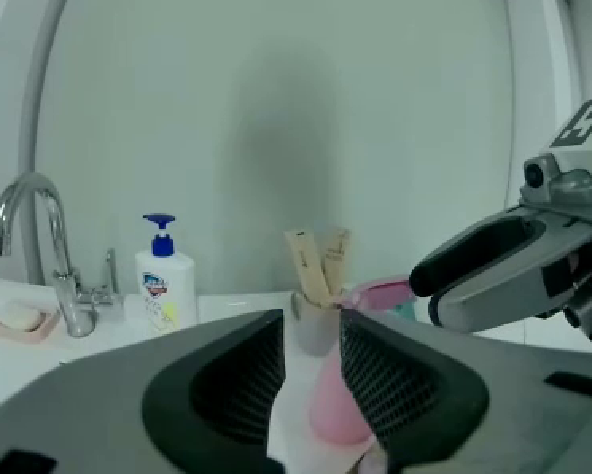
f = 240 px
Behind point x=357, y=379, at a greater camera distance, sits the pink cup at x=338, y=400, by 13cm.
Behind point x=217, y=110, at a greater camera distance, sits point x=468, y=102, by 14cm.
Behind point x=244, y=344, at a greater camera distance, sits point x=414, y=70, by 45cm.
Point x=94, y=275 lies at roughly 50cm from the camera.
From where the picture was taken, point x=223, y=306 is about 44cm away.
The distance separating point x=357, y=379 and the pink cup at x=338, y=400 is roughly 17cm.
